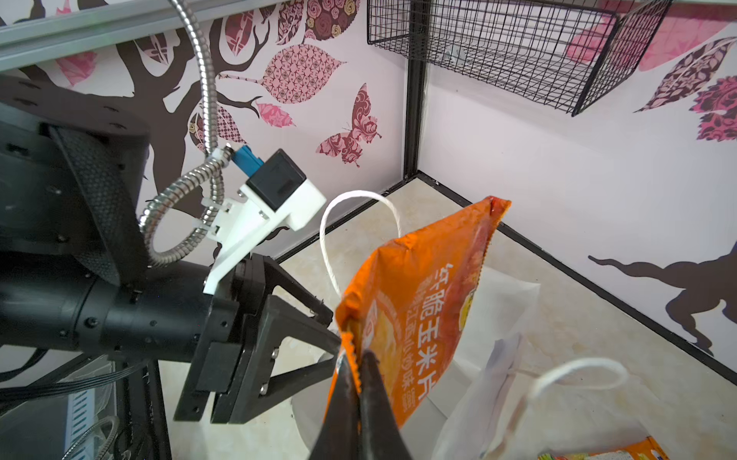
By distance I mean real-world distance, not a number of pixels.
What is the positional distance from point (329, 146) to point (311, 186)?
17.42 inches

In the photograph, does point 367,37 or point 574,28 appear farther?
point 367,37

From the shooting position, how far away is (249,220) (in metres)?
0.17

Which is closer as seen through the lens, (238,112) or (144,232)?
(144,232)

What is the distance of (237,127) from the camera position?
0.45 m

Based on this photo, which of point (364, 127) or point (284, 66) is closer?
point (284, 66)

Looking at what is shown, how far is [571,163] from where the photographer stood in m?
0.46

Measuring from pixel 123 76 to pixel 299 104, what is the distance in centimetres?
25.4

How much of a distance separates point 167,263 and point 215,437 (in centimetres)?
38.4

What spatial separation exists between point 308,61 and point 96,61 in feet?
0.95

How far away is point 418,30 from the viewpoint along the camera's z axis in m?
0.54

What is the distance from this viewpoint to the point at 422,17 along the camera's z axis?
0.52m

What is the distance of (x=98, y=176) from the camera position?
0.11 meters

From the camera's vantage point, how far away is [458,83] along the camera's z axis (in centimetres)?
57.1

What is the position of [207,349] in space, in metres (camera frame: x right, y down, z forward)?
(-0.077, 0.063, 0.133)

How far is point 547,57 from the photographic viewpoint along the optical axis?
40.9cm

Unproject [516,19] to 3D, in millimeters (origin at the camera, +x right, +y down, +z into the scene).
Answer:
(255, -299, 413)

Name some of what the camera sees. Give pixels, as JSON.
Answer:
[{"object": "orange packet", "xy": [418, 294]}]
